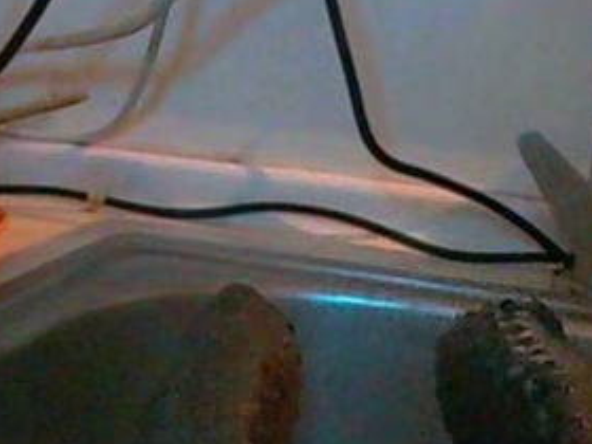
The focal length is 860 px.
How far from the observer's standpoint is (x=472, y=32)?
1.532ft

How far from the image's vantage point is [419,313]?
16.33 inches

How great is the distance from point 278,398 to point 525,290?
36.6 centimetres

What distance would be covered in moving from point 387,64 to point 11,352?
0.870 ft

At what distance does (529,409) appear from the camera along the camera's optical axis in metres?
0.08

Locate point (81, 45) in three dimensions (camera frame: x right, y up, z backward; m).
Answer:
(-0.120, 0.098, -0.481)

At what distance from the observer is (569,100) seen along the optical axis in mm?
460

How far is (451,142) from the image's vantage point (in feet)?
1.59

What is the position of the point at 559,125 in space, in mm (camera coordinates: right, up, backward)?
(145, 53, -465)

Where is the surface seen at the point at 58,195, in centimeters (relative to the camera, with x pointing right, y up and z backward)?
(-14.9, 1.6, -53.2)

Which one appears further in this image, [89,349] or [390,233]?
[390,233]

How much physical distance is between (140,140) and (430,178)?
195 mm

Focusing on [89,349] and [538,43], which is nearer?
[89,349]

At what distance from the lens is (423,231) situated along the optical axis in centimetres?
48.5

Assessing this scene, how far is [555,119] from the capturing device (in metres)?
0.47

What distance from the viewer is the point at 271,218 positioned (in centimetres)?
51.0

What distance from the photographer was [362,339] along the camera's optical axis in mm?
419

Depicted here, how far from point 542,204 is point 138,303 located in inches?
9.05

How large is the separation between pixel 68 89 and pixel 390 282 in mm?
246

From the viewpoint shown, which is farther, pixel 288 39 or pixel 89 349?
pixel 288 39

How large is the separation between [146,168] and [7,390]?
23.2 cm
